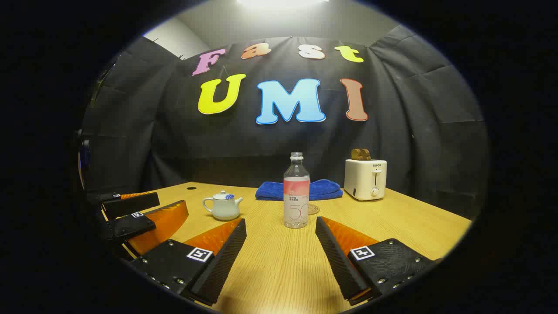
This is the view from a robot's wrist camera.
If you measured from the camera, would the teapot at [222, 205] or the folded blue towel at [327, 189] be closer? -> It's the teapot.
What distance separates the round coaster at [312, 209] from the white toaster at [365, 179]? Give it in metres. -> Around 0.219 m, point to point.
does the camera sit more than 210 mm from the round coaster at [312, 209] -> yes
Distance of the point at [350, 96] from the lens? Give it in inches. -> Maybe 25.5 in.
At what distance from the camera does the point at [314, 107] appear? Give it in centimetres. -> Its depth is about 65.6 cm.
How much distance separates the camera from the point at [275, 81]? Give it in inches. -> Its depth is about 26.1 in.
